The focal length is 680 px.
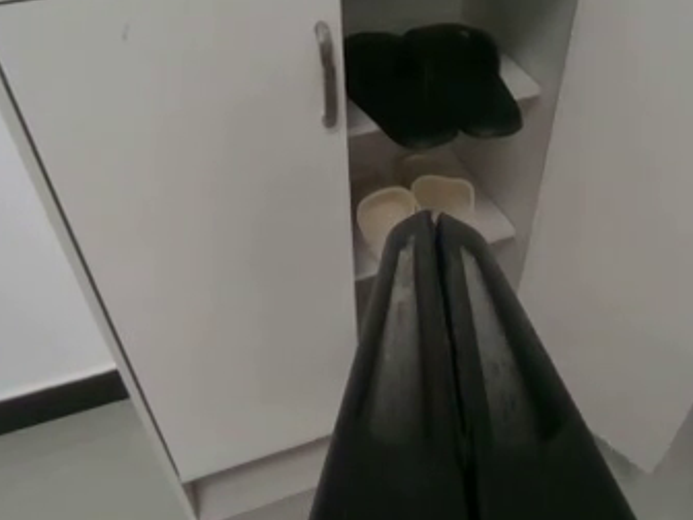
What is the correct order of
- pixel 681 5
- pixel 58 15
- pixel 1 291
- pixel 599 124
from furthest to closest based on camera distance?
pixel 1 291
pixel 599 124
pixel 681 5
pixel 58 15

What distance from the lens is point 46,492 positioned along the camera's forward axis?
1063 mm

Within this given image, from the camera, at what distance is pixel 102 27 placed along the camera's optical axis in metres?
0.476

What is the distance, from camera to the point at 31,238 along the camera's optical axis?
3.029 feet

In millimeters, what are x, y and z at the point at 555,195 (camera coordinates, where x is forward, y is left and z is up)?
(804, -252, 78)

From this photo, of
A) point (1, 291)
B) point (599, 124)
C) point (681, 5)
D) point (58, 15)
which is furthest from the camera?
point (1, 291)

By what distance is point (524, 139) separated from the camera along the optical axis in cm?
81.2

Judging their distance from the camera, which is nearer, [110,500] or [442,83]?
[442,83]

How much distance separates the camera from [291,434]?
35.99 inches

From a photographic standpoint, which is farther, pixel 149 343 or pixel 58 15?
pixel 149 343

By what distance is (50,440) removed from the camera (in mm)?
1126

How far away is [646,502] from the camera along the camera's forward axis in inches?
40.31

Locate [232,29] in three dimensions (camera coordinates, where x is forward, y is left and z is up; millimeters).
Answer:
(511, 85, 172)

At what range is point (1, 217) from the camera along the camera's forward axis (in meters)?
0.888

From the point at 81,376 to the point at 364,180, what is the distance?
0.568 meters

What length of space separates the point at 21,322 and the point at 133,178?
1.837 ft

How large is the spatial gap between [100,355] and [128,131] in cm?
66.3

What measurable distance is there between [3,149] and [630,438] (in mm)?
906

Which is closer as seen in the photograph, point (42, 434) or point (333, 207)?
point (333, 207)

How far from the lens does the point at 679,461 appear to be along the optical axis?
3.512 feet

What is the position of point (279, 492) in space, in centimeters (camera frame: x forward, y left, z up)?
(102.3, 10.0, -35.0)

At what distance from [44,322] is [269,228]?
541 millimetres
